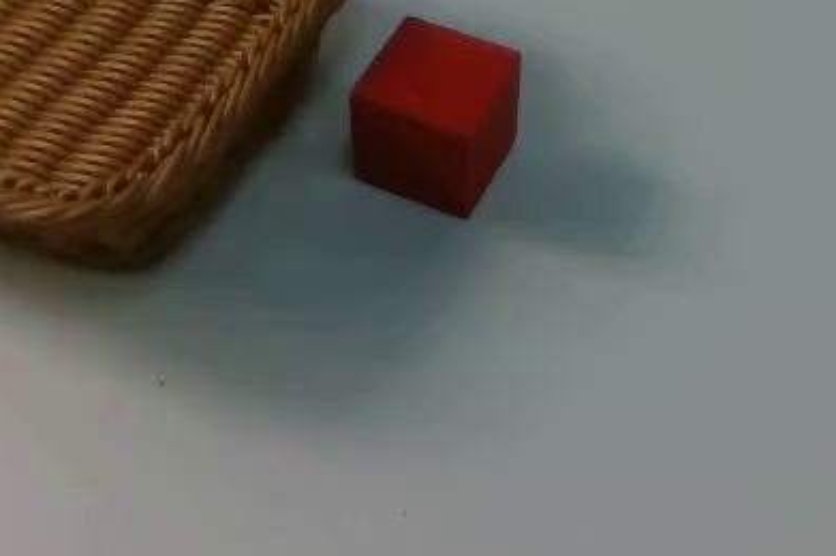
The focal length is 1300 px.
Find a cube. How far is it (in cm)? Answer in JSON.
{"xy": [435, 114], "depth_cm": 47.6}
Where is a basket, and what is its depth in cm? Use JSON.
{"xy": [5, 39], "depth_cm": 55.9}
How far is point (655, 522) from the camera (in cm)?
42.3
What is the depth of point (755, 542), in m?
0.419
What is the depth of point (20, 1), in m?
0.576
